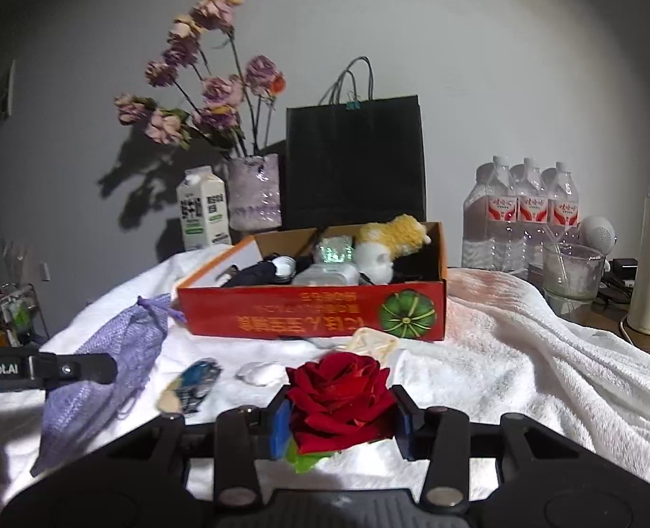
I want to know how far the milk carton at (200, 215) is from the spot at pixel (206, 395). Around 444 millimeters
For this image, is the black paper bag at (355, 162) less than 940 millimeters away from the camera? Yes
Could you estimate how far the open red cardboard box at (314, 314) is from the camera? Around 367 millimeters
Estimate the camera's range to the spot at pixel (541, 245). Around 576 millimeters
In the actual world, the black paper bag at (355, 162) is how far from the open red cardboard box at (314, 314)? Around 326 millimeters
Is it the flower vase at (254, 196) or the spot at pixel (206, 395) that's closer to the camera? The spot at pixel (206, 395)
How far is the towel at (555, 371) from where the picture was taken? Around 239 millimeters
